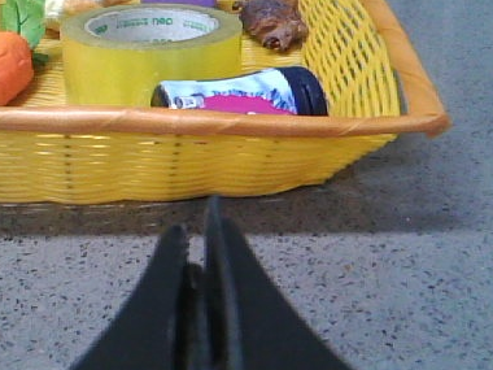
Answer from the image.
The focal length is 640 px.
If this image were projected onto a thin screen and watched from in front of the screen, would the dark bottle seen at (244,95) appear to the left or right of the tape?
right
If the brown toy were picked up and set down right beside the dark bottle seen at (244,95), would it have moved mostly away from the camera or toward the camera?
toward the camera
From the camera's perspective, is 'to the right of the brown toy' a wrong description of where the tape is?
yes
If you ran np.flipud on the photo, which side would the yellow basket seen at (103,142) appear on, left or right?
left
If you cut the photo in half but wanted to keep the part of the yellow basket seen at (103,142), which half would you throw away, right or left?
right
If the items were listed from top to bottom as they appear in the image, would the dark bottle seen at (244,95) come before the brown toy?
no
